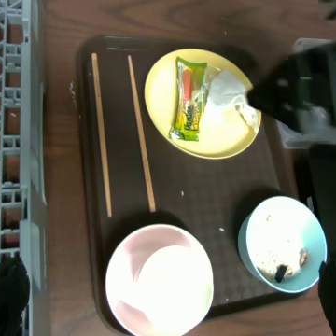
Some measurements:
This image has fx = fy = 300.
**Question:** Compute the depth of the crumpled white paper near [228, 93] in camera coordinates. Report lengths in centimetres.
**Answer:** 47.7 centimetres

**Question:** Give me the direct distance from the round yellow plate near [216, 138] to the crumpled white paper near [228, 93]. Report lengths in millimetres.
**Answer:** 81 millimetres

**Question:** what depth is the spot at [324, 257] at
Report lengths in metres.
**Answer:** 0.397 metres

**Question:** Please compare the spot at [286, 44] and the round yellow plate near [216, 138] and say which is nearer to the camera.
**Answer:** the round yellow plate near [216, 138]

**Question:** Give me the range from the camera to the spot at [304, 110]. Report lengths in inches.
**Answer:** 9.3 inches

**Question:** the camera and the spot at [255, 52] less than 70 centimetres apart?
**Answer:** yes

